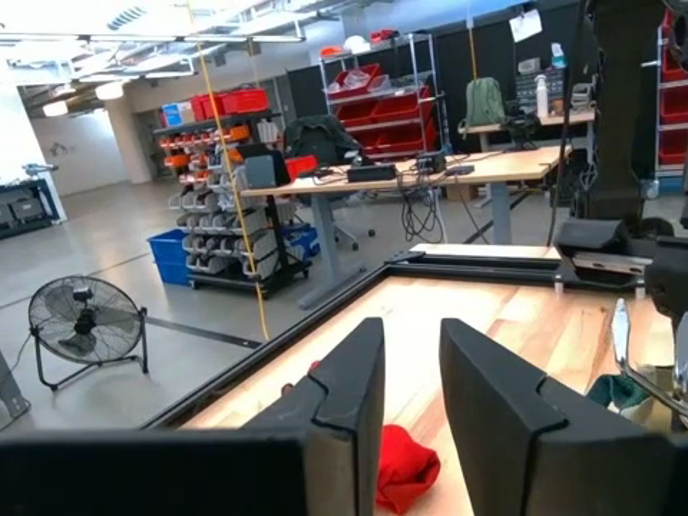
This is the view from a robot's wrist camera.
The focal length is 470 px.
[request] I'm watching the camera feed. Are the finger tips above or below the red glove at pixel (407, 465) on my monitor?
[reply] above
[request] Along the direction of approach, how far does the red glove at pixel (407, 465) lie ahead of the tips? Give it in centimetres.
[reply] 20 cm
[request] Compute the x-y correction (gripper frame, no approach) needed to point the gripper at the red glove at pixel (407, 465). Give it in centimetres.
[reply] right: 2 cm, then down: 22 cm
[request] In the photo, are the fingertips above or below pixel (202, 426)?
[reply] above
